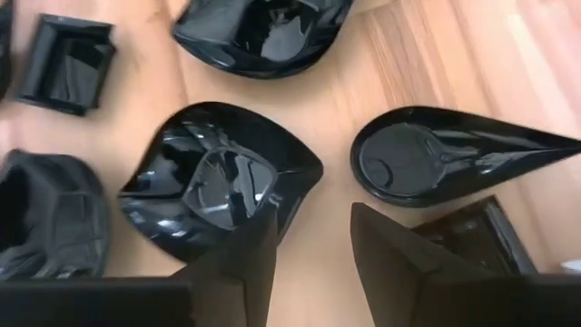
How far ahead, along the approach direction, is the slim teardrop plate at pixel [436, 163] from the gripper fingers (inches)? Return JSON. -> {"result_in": 1.3}
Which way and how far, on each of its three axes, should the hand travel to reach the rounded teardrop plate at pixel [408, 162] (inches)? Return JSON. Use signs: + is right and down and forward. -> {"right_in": 1.8, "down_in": -0.3, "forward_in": 1.4}
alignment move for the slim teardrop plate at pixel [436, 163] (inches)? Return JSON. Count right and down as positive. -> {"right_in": 2.3, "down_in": -0.3}
